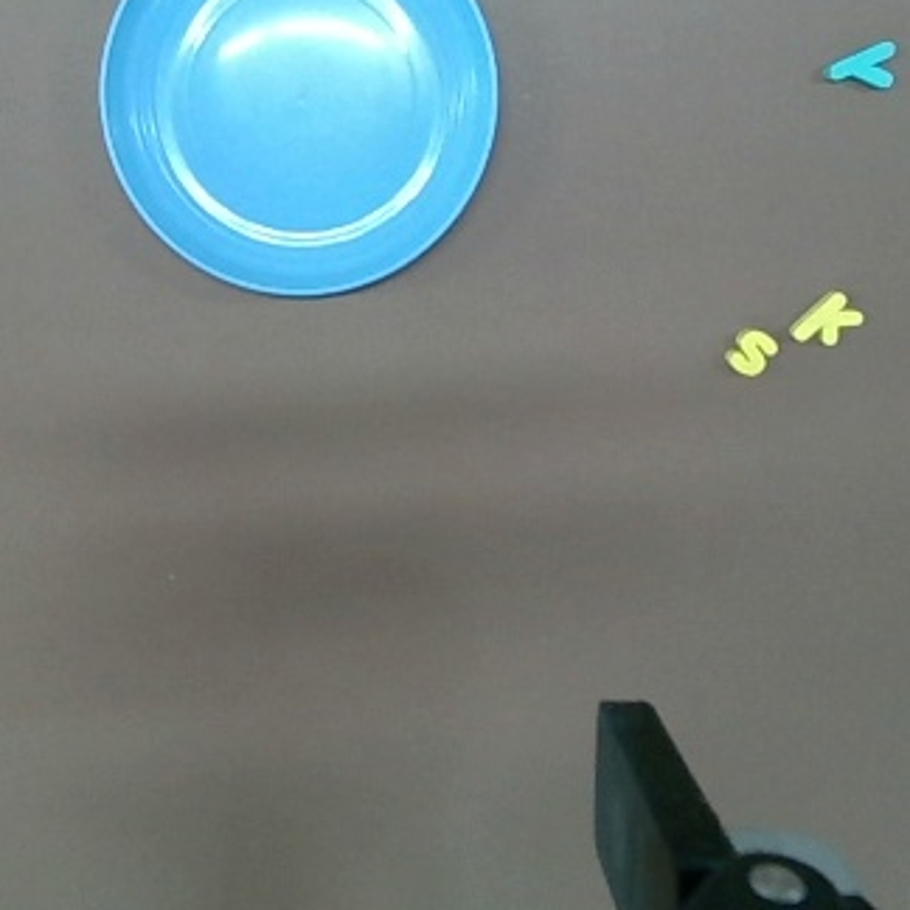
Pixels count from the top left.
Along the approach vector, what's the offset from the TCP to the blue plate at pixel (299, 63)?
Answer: About 40.6 cm.
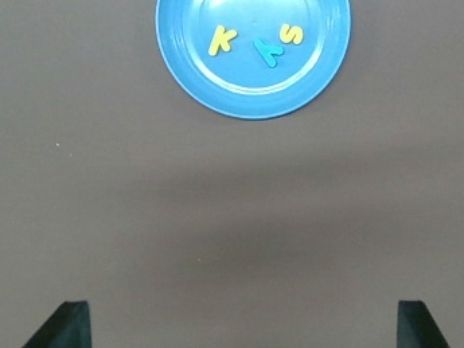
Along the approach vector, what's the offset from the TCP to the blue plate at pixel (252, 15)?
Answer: About 39.5 cm.
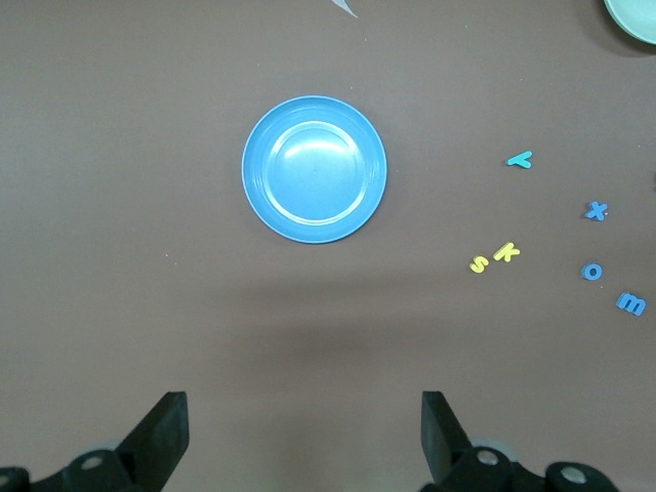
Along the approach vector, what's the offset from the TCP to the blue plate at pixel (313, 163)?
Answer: About 40.7 cm.
